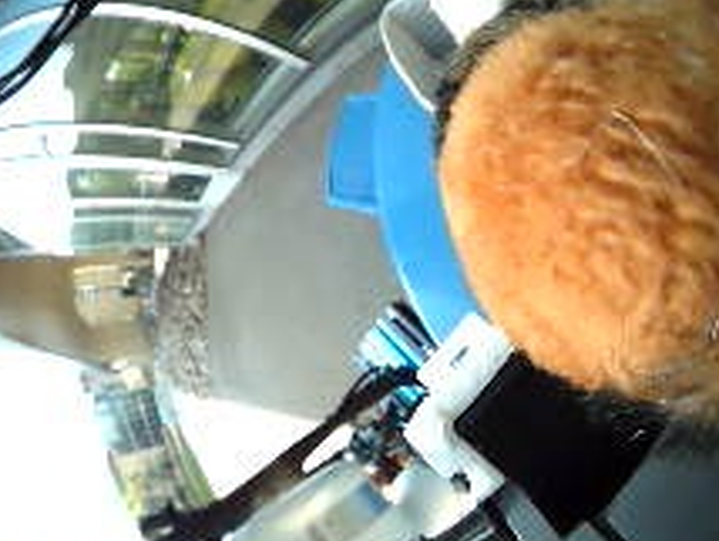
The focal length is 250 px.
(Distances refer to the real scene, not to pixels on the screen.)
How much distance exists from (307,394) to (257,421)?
1415mm

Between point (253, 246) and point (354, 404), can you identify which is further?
point (253, 246)

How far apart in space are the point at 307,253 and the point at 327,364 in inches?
33.06

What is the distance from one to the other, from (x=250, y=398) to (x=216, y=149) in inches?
113.87

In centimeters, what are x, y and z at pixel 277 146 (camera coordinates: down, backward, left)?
(-115.5, -219.7, 76.4)

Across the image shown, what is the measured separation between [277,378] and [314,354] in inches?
28.77

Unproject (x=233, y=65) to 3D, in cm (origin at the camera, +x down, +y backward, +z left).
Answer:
(-145.5, -139.8, 89.4)

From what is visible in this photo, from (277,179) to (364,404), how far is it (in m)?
2.275

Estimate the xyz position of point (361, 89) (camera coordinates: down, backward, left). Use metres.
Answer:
(-1.214, -1.505, -0.003)

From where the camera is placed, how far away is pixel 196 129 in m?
1.884

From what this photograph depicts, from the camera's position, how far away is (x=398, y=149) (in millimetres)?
450

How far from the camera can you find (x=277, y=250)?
2199 millimetres

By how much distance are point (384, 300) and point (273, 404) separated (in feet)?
6.187

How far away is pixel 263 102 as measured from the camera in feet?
6.149

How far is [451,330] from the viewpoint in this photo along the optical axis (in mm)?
395

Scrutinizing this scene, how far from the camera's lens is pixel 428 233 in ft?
1.374

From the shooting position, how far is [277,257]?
2203mm

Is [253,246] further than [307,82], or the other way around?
[253,246]

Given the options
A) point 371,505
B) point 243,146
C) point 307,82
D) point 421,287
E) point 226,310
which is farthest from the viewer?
point 226,310

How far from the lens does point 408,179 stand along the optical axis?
0.439m

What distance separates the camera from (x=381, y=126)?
0.473 meters

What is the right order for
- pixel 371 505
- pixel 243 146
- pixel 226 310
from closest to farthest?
pixel 371 505
pixel 243 146
pixel 226 310

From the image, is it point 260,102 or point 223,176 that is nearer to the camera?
point 260,102
